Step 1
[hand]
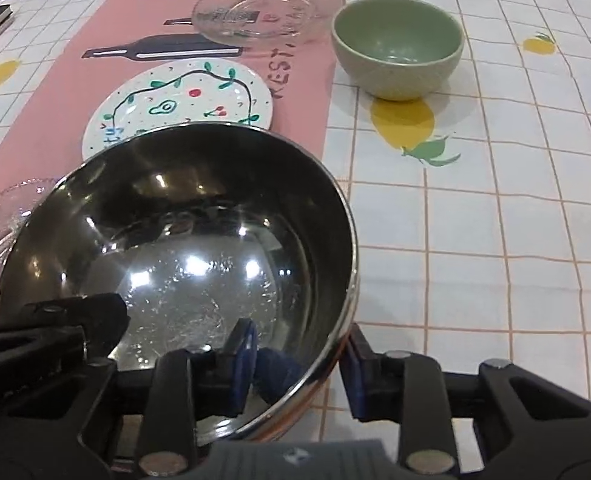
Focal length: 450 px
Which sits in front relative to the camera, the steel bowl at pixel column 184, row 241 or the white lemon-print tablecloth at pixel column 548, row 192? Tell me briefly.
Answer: Should be the steel bowl.
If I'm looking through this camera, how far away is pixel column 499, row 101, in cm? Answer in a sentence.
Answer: Its depth is about 33.0 centimetres.
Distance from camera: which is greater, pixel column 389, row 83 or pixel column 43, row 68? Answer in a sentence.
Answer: Pixel column 43, row 68 is further.
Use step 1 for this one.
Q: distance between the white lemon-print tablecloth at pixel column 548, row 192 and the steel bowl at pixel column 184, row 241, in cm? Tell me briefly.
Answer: Just about 24.8 centimetres.
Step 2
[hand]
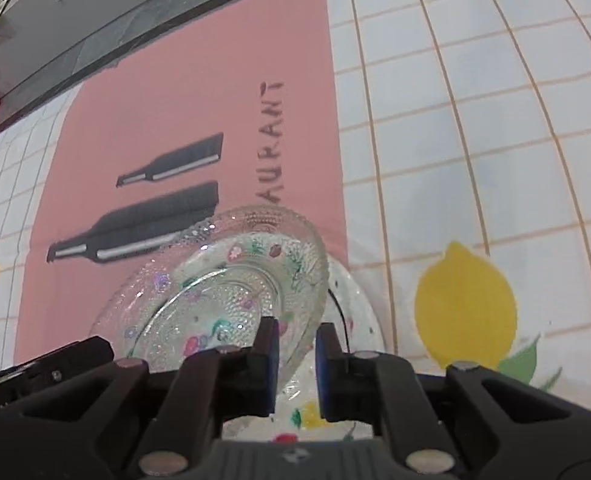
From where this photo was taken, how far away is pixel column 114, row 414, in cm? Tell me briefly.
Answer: Maybe 7.0 centimetres.
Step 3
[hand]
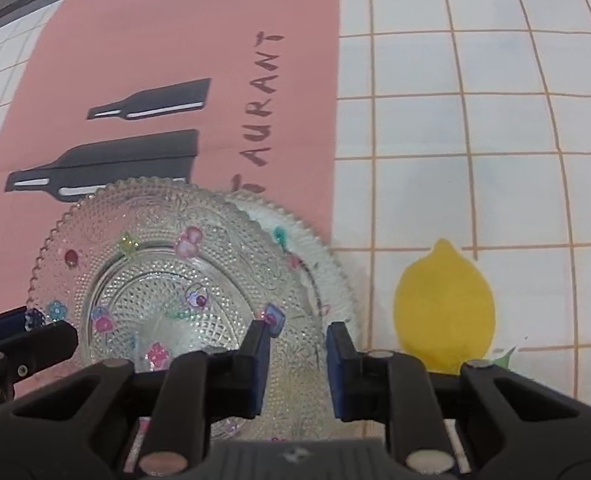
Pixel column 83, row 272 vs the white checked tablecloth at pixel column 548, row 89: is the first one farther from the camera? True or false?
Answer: False.
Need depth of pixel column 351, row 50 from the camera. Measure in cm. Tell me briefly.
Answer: Around 25.9 centimetres.
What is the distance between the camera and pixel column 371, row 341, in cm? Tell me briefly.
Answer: About 20.9 centimetres.
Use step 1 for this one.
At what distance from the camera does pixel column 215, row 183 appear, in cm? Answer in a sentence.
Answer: Its depth is about 17.0 centimetres.
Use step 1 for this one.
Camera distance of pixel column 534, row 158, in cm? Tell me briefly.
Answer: Approximately 29.8 centimetres.
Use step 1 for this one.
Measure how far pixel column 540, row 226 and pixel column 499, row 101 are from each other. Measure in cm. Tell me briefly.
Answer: Looks like 12.0 centimetres.
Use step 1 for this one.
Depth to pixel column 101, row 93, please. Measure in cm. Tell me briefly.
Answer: 37.2 centimetres from the camera.
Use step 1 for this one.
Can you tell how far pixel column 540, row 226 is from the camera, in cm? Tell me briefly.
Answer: About 26.9 centimetres.
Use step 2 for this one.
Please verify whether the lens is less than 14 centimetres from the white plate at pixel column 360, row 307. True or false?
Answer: False.
